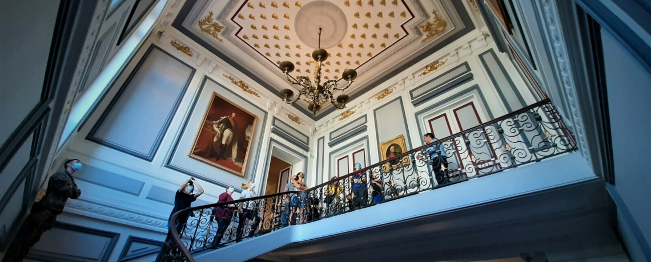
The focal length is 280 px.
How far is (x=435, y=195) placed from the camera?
11.5 feet

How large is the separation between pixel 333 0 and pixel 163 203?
554cm

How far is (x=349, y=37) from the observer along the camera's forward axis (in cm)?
708

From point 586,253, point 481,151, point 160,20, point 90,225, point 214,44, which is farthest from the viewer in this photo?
point 214,44

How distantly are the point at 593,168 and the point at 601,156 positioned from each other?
15.3 inches

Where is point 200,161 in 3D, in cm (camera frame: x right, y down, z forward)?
(-279, 68, 620)

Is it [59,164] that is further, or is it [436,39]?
[436,39]

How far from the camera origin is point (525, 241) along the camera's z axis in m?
3.67

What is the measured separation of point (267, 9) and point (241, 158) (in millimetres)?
3682

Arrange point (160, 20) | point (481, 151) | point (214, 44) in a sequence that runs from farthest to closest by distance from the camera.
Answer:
1. point (214, 44)
2. point (160, 20)
3. point (481, 151)

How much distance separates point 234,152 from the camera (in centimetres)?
692

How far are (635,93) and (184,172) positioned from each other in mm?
6418

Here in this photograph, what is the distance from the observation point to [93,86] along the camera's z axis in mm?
4328

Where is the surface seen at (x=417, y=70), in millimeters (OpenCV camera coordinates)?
(2496, -1631, 7496)

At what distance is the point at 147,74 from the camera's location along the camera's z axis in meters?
6.08

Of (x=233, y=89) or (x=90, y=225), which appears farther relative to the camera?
(x=233, y=89)

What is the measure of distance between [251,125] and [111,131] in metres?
3.21

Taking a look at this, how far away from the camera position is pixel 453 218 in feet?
11.4

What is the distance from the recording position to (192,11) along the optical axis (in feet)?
21.2

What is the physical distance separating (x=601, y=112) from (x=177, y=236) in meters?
3.93

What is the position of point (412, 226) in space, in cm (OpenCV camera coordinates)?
(118, 129, 375)

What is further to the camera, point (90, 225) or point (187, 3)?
point (187, 3)

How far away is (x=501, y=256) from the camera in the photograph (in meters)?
3.85
